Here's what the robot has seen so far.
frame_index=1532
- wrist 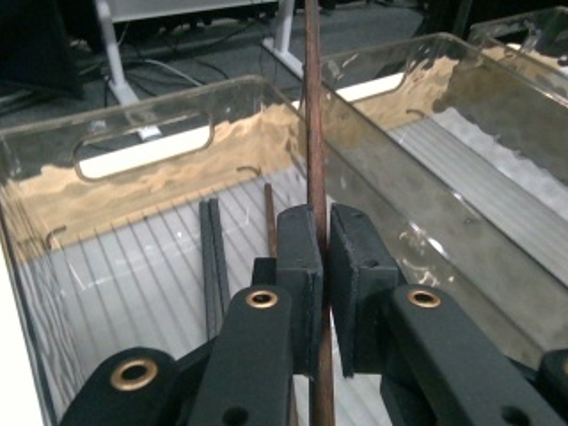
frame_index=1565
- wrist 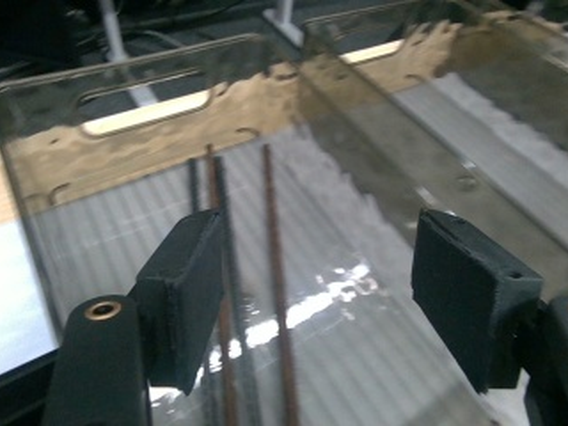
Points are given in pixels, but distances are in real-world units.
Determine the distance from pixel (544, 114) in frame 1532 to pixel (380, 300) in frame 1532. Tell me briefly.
The distance is about 29 cm.

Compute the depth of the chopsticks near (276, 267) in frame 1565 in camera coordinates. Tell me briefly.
That's 23 cm.

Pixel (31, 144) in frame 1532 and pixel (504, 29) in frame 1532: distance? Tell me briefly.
They're about 41 cm apart.

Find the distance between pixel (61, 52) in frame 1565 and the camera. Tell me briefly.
Its depth is about 119 cm.

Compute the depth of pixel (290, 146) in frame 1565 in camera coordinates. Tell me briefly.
Pixel (290, 146) in frame 1565 sits about 26 cm away.

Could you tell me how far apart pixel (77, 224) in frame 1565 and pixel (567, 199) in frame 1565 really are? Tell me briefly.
About 34 cm.

